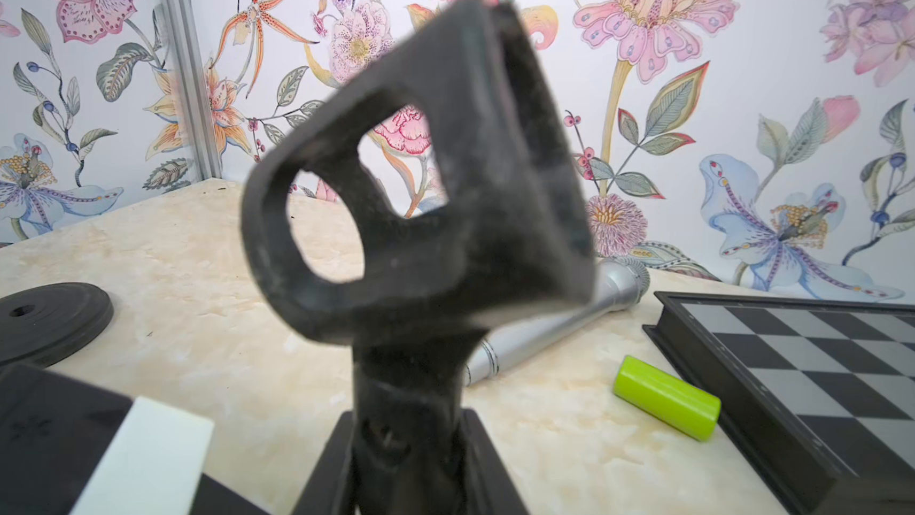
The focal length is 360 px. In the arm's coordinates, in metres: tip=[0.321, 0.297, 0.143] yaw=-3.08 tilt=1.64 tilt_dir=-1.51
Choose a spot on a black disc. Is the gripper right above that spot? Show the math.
Black disc: pixel (31, 328)
Where the gripper would land: (409, 436)
Error right in the image ≈ -0.313 m
Error up in the image ≈ 0.178 m
Image right, in the arm's axes = (cos(yaw), sin(yaw)) = (cos(-3.08), sin(-3.08)) = (-0.998, -0.062)
Image up, in the arm's axes = (-sin(yaw), cos(yaw)) = (0.062, -0.998)
Move = error right × image right + error up × image up = -0.313 × (-0.998, -0.062) + 0.178 × (0.062, -0.998) = (0.323, -0.158) m
Target = tip + move = (0.321, 0.297) + (0.323, -0.158) = (0.644, 0.139) m
Distance to move = √(0.323² + (-0.158)²) = 0.360 m
Lined up (within 0.02 m)? 0.360 ≥ 0.02, so no
